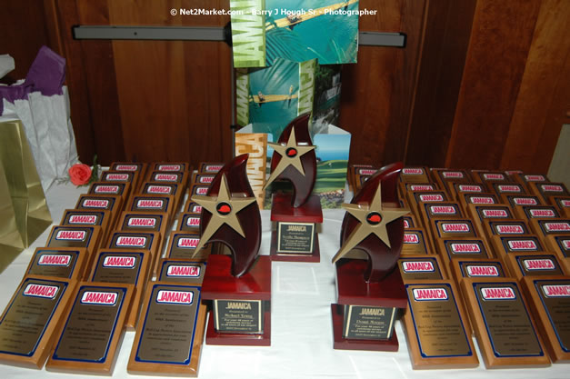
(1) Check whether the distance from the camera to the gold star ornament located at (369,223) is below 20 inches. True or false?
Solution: False
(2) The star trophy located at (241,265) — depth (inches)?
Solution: 40.8 inches
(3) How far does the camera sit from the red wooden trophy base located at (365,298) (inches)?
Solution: 39.2 inches
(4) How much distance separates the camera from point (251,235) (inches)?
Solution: 41.0 inches
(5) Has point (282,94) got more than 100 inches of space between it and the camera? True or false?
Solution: False
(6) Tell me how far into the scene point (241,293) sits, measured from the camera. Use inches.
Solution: 39.2 inches
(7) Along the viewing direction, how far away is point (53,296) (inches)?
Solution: 41.4 inches
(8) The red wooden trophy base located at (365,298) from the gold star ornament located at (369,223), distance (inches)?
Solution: 5.3 inches
